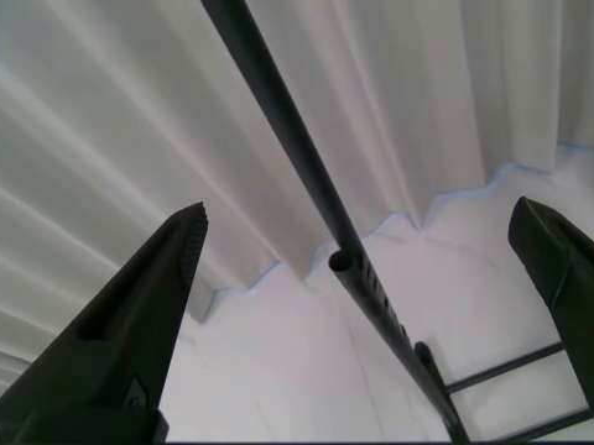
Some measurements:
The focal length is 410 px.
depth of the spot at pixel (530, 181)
Approx. 1162 mm

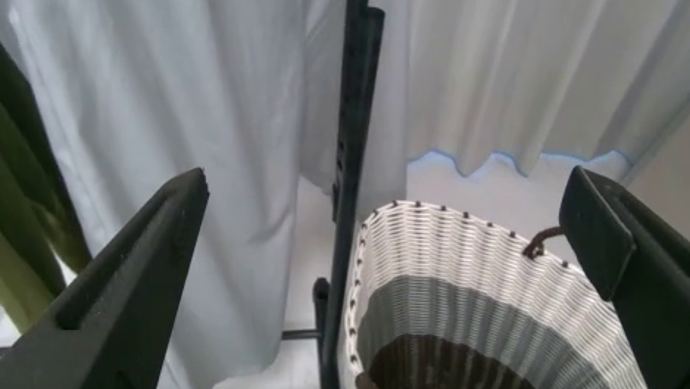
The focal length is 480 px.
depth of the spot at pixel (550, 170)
Approx. 1409 mm

